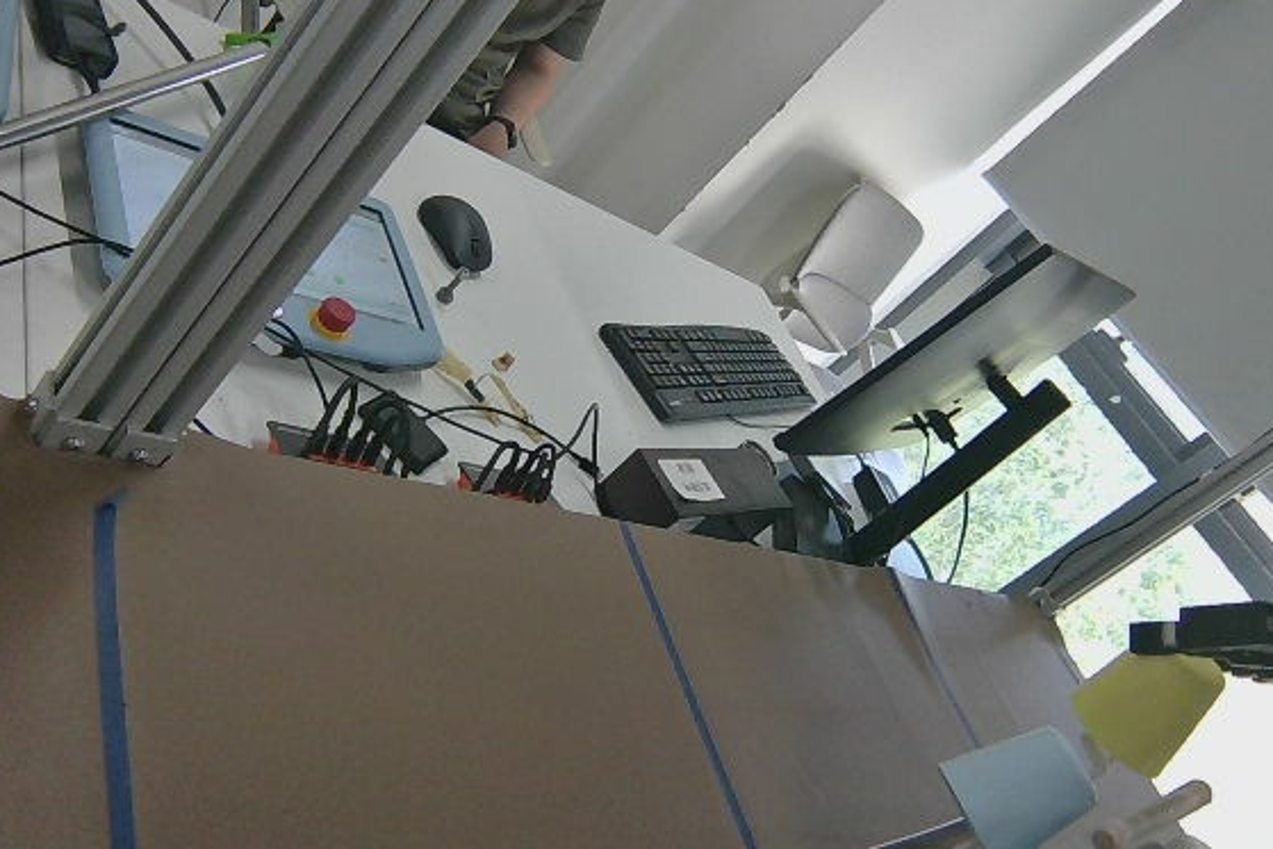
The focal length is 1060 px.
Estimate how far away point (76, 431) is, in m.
0.511
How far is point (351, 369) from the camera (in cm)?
88.9
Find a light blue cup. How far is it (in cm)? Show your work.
Position in the image: (1025, 786)
Edge pixels: (967, 821), (1080, 761)
Size in the image = √((1080 - 967)² + (821 - 761)²) = 128 px
Actual size ≈ 8.3 cm
Distance from the camera = focal length · actual size / size in the image = 1060 · 8.3 / 128 = 68.7 cm
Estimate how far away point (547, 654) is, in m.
0.668
